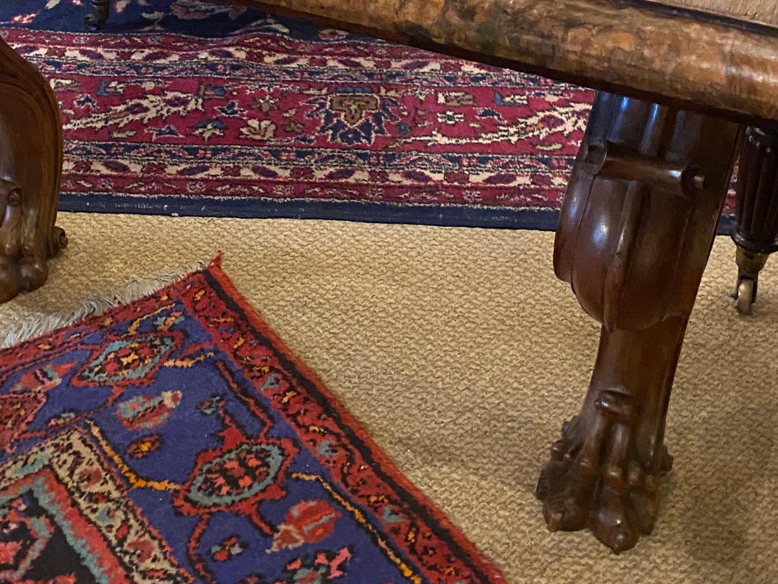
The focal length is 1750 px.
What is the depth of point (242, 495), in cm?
181.5
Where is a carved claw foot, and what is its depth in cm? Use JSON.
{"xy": [633, 303], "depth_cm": 160.0}
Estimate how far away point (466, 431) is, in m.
1.88
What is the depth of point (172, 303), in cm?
204.8
